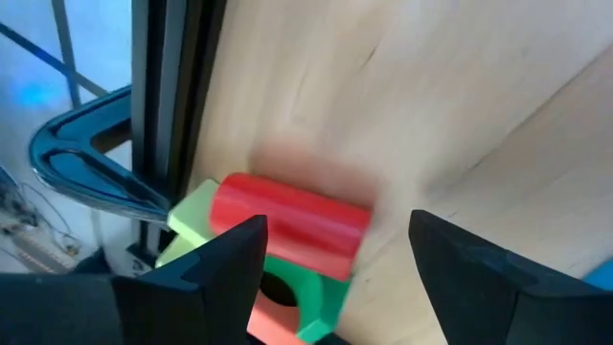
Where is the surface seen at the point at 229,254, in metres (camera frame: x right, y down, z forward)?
(-0.018, 0.018, 0.072)

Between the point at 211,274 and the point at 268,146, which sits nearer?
the point at 211,274

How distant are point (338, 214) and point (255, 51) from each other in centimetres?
7.0

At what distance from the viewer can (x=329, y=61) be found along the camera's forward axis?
10.5 centimetres

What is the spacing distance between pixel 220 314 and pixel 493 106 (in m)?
0.093

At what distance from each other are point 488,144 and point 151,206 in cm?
14.2

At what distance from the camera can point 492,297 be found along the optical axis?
0.071 m

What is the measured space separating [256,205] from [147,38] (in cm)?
7.0

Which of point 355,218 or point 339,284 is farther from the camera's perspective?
point 339,284

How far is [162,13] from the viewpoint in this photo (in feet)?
0.312

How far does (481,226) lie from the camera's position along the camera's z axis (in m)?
0.116

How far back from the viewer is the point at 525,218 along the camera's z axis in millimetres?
107

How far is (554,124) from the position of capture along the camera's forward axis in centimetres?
8.7

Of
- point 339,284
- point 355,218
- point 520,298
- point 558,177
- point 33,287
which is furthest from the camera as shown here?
point 339,284

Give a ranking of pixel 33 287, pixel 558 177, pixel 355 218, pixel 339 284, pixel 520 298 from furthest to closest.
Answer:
1. pixel 339 284
2. pixel 355 218
3. pixel 558 177
4. pixel 520 298
5. pixel 33 287

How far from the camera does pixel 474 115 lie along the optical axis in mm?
95

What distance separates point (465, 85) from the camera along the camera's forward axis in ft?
0.300

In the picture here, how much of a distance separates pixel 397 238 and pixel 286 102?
0.247ft

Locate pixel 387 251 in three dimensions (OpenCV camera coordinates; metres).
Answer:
(0.036, 0.035, 0.144)

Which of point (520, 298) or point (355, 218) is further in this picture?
point (355, 218)

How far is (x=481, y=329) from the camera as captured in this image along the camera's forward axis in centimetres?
7.5

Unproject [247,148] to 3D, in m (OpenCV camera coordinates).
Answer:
(-0.029, -0.013, 0.144)

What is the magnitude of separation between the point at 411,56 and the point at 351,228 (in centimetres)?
6.5
